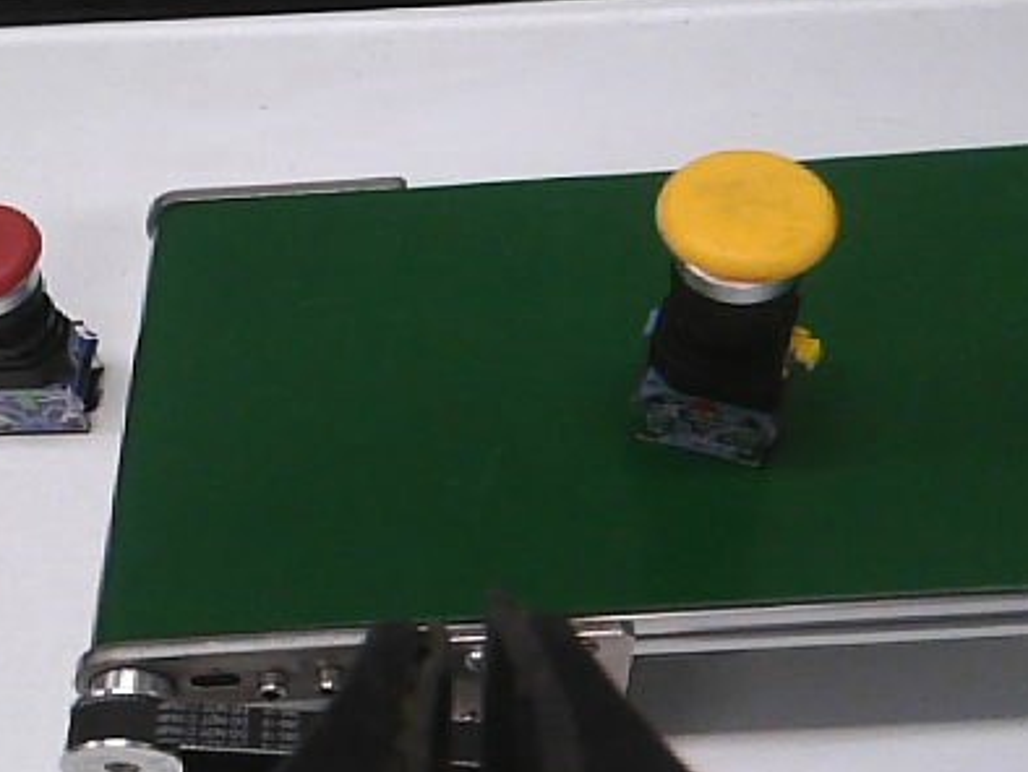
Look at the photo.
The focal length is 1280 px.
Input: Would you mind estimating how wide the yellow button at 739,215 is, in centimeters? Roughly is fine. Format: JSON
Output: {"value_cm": 4}
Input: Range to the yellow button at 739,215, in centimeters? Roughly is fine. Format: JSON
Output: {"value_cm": 28}
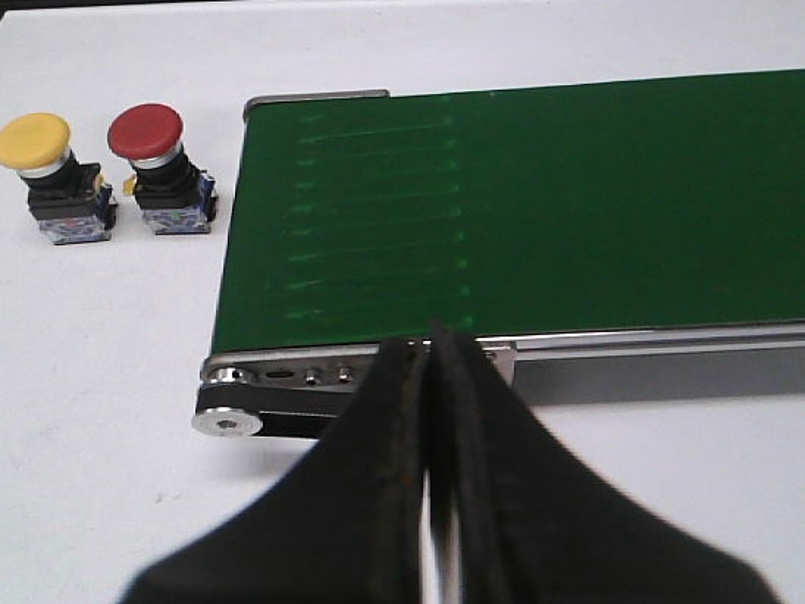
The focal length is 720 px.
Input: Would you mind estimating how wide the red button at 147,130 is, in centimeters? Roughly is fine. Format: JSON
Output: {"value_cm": 4}
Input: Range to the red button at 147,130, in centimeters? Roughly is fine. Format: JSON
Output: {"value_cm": 38}
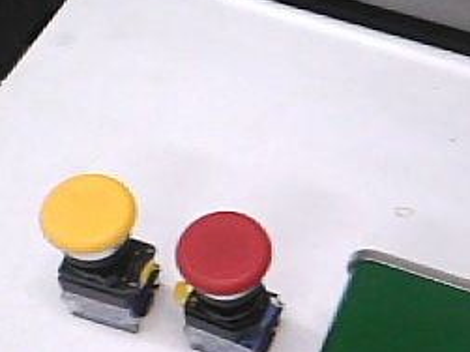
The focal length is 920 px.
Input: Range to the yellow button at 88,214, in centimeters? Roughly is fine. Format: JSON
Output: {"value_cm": 37}
